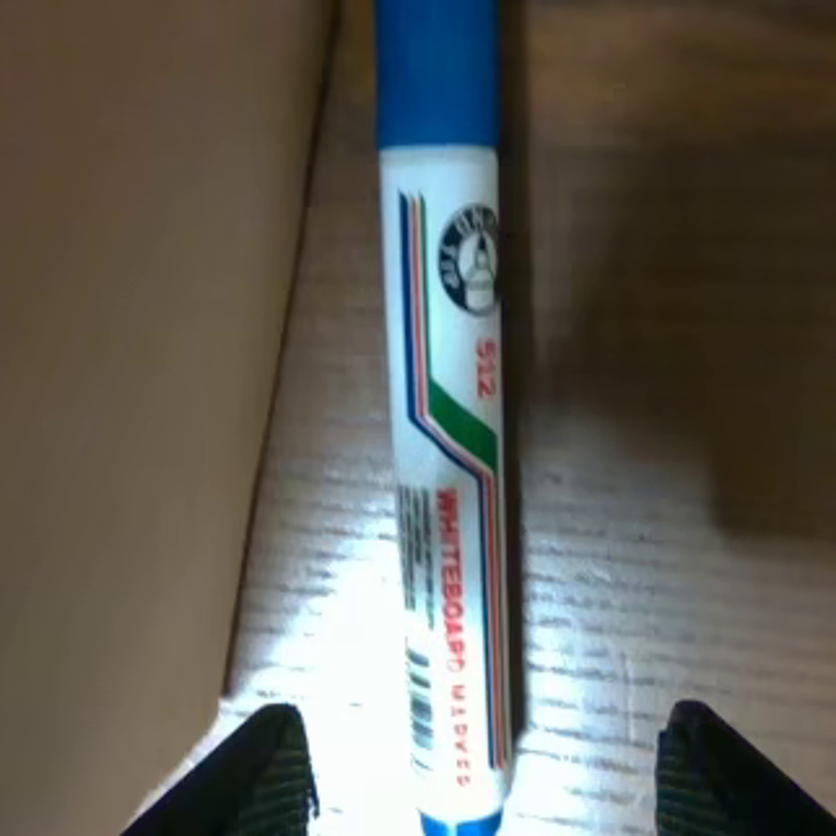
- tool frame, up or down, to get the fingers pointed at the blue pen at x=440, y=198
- up
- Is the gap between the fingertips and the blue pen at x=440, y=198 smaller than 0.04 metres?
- no
